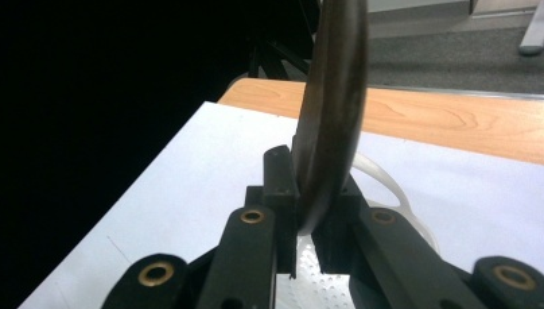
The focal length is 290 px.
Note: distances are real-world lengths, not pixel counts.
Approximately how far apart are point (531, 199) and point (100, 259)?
531 mm

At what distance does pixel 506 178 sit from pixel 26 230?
3.994ft

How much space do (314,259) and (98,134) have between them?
39.11 inches

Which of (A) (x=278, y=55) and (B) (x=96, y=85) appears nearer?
(B) (x=96, y=85)

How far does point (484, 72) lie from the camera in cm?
113.4

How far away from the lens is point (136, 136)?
3.682 feet

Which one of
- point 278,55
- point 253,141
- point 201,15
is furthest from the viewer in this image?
point 278,55

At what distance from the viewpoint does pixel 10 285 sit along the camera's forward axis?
935 mm

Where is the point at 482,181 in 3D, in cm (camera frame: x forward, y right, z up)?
(27.2, 19.7, -2.5)

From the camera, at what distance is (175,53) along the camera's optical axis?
3.831 ft

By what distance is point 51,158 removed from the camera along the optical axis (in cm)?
93.3

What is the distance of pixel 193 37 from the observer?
1.210m

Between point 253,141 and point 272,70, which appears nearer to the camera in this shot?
point 253,141

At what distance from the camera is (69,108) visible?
937mm

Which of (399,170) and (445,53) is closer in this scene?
(399,170)

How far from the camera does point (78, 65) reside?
36.56 inches

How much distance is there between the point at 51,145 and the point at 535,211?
3.766 feet

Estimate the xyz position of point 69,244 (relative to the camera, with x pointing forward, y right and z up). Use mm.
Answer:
(1030, -721, -321)

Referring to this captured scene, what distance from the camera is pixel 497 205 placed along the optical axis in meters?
0.255

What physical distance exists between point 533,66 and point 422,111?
104.9cm

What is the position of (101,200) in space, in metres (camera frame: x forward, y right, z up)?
(1.076, -0.631, -0.170)

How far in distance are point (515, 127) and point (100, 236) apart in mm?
586

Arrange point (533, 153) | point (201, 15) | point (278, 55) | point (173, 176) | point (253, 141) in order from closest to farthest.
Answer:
point (533, 153) < point (253, 141) < point (173, 176) < point (201, 15) < point (278, 55)
